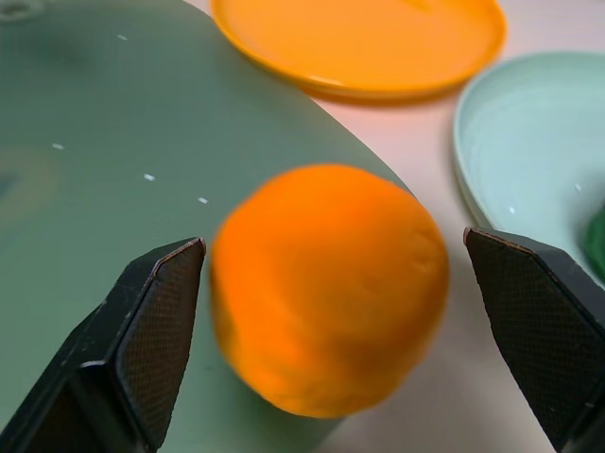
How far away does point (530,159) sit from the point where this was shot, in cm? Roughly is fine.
The depth of point (530,159) is 19 centimetres.
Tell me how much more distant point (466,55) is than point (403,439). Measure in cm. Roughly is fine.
Relative to point (403,439), point (466,55) is further back by 15 centimetres.
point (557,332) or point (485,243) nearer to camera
Of point (485,243) and point (557,332), the one nearer the lens is point (557,332).
